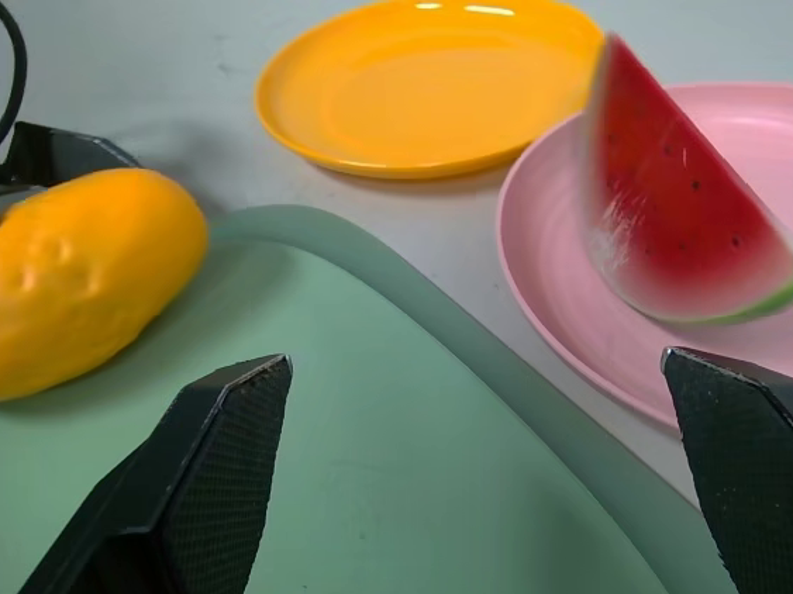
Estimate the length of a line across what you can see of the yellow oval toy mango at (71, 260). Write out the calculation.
True span ≈ 6.0 cm
Edges: (43, 193), (112, 356)
Span in the image = sqrt((112 - 43)^2 + (356 - 193)^2) = 177 px
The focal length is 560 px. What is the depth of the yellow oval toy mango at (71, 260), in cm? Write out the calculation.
Depth = focal length * true span / span in the image = 560 * 6.0 / 177 = 19.0 cm
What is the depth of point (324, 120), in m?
0.322
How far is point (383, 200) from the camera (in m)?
0.265
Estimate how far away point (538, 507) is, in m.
0.159
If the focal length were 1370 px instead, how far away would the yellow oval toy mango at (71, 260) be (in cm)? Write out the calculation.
Depth = focal length * true span / span in the image = 1370 * 6.0 / 177 = 46.4 cm
